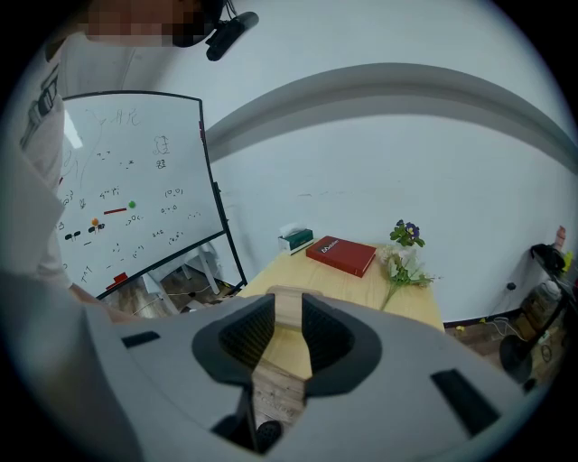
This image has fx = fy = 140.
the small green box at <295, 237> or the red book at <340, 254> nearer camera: the red book
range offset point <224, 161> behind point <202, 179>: 17.2 centimeters
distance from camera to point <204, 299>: 125.9 centimeters
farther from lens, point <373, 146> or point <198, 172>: point <198, 172>
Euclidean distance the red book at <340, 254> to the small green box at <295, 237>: 20.4 centimeters
